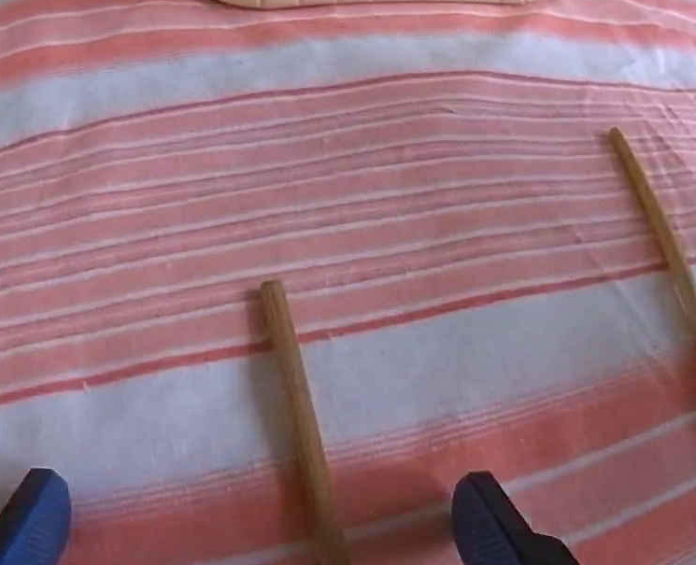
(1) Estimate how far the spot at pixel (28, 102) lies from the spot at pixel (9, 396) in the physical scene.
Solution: The distance is about 100 mm.
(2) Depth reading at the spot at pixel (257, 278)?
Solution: Approximately 140 mm.
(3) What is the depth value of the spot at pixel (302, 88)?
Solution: It's about 177 mm away.
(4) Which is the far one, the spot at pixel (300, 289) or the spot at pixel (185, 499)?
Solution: I'd go with the spot at pixel (300, 289).
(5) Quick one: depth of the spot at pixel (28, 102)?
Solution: Roughly 159 mm.
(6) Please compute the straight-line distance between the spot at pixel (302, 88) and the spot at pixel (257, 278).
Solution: 72 mm
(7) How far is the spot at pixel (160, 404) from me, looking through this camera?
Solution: I'd estimate 121 mm.
